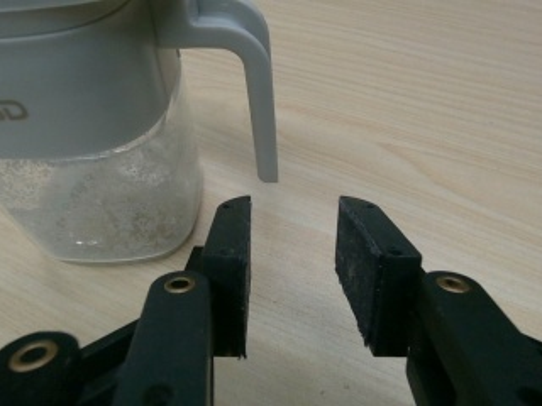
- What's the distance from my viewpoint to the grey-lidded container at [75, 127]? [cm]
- 10.0 cm.
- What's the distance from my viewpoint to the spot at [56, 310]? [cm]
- 14.7 cm.
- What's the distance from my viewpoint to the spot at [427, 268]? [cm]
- 16.4 cm.
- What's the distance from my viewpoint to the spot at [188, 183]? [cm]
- 15.4 cm.
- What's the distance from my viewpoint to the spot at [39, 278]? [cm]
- 15.5 cm.
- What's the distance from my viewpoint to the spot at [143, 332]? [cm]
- 5.7 cm.
